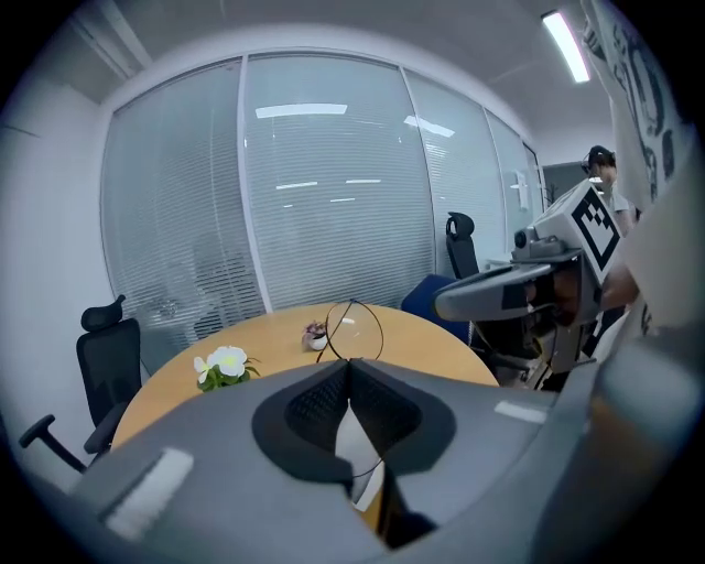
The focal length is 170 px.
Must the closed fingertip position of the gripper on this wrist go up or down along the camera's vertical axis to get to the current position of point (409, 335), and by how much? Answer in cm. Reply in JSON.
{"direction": "down", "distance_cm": 12.4}

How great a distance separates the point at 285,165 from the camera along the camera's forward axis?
28.37 inches

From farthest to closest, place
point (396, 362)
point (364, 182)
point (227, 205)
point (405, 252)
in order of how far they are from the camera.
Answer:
point (405, 252) → point (364, 182) → point (227, 205) → point (396, 362)

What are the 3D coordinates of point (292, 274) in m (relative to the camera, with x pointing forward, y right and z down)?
(0.847, -0.289, -0.025)

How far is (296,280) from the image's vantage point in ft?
2.821

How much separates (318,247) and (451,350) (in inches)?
29.04

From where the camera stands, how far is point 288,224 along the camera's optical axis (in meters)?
0.791

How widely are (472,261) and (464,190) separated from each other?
1.965 ft

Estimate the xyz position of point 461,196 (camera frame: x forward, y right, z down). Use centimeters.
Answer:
(107.2, 89.2, -65.4)

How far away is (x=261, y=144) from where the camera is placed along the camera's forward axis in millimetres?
654

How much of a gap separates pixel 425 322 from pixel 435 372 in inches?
9.51

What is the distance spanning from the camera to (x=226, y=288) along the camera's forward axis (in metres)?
0.756

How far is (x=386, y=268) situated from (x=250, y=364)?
845 millimetres

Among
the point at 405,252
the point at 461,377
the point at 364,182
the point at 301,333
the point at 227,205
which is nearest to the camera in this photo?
the point at 461,377

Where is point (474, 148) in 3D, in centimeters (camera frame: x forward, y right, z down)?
(103.5, 114.4, -119.0)

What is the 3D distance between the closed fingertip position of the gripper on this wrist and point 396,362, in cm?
33.6

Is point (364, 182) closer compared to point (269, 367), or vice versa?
point (269, 367)

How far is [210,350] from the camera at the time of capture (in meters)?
0.492

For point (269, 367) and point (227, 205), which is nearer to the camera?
point (269, 367)

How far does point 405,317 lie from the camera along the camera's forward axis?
0.607 meters

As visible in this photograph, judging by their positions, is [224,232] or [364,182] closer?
[224,232]

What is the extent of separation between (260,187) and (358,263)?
660 mm

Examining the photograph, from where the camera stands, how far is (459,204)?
3.549 ft

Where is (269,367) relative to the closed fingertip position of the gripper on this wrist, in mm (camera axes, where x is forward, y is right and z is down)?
(301, -228, 195)

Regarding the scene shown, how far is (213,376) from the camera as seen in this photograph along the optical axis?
21.6 centimetres

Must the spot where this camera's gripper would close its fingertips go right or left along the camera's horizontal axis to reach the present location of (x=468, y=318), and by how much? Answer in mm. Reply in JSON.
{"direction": "right", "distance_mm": 88}

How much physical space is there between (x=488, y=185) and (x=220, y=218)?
2107 mm
